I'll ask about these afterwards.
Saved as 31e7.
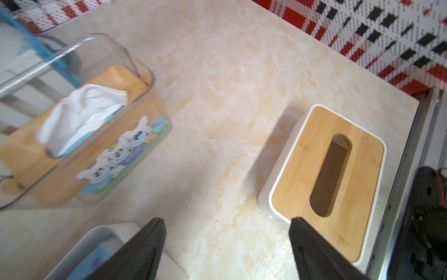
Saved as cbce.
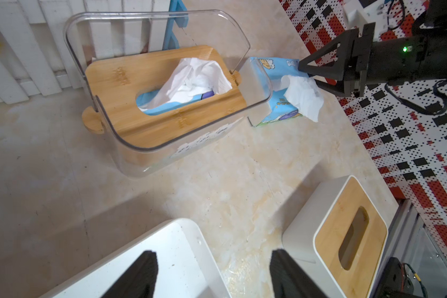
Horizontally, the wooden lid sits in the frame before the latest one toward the right.
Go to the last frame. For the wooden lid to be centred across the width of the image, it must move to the right.
